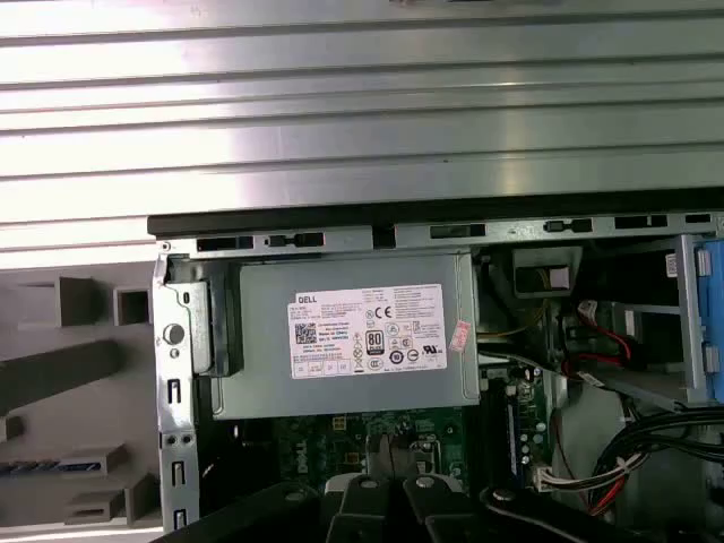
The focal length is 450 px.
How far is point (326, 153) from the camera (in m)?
0.383
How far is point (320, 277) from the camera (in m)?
0.222
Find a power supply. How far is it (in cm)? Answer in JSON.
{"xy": [352, 333], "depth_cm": 22.2}
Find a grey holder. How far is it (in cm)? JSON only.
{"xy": [69, 375], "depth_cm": 31.0}
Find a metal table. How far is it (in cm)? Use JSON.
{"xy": [362, 113], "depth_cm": 38.5}
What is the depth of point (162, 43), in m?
0.383
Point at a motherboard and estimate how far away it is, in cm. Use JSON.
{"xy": [338, 436], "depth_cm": 35.9}
